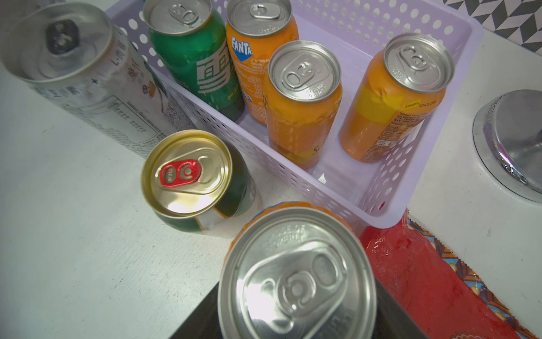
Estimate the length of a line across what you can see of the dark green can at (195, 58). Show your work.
Actual size ≈ 5.7 cm
Edges: (167, 67), (227, 49)
Size in the image = √((227 - 167)² + (67 - 49)²) = 63 px
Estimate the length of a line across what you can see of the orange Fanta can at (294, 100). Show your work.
Actual size ≈ 5.9 cm
Edges: (263, 90), (335, 114)
Size in the image = √((335 - 263)² + (114 - 90)²) = 76 px
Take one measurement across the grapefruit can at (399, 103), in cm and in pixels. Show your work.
Actual size ≈ 6.3 cm
Edges: (366, 72), (421, 123)
Size in the image = √((421 - 366)² + (123 - 72)²) = 75 px
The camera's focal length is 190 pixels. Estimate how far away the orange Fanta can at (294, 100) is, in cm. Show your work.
Distance from the camera = focal length · actual size / size in the image = 190 · 5.9 / 76 = 14.8 cm
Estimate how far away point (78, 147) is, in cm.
24.0
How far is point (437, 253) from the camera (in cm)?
18.2
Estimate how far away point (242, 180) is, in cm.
12.9
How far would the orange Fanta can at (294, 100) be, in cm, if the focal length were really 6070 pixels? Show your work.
Distance from the camera = focal length · actual size / size in the image = 6070 · 5.9 / 76 = 471.2 cm
